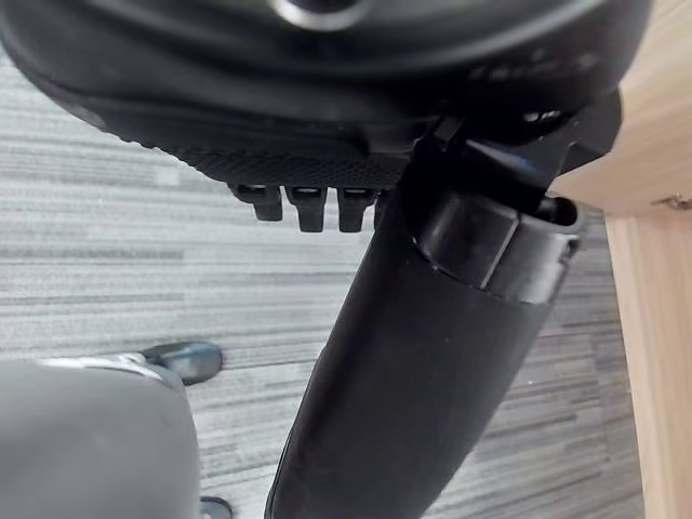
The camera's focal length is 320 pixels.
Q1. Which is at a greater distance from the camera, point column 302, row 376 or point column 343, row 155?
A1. point column 302, row 376

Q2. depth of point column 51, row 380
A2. about 7.3 inches

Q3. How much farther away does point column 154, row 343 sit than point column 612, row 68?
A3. about 19.2 inches

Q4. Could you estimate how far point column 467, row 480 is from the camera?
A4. about 26.7 inches

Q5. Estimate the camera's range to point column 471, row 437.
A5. about 2.5 inches

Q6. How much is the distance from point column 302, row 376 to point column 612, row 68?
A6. about 24.1 inches

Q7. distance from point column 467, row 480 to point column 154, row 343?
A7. about 26.1 inches

